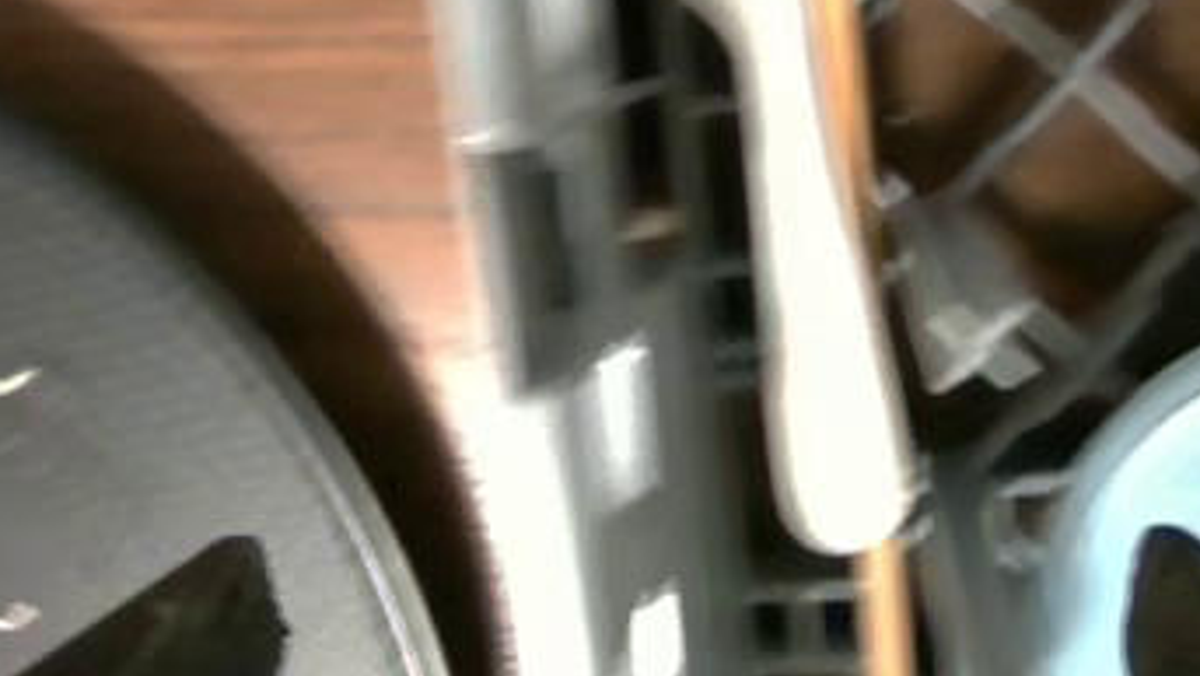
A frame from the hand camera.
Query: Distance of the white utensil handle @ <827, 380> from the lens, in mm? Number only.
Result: 203
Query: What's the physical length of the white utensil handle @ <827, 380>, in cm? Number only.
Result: 9.1
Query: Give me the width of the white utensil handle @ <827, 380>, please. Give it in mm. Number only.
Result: 21
